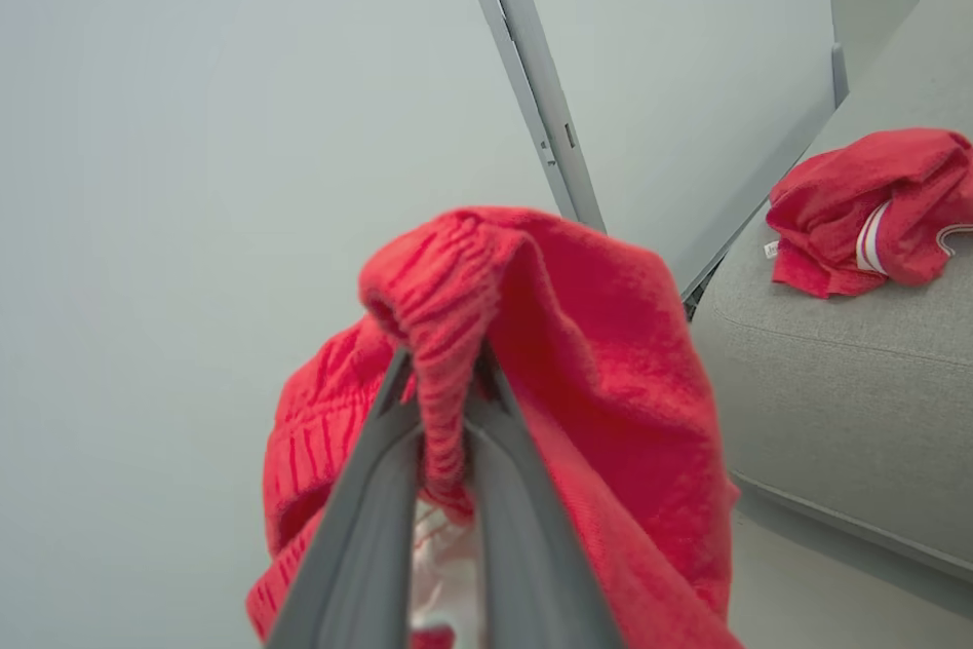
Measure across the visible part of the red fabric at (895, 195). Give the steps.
Real size ≈ 12.8 cm
Endpoints: (885, 131), (910, 284)
Size in the image = √((910 − 885)² + (284 − 131)²) = 155 px
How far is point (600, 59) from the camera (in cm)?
69.1
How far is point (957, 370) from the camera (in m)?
0.353
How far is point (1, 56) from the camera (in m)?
0.339
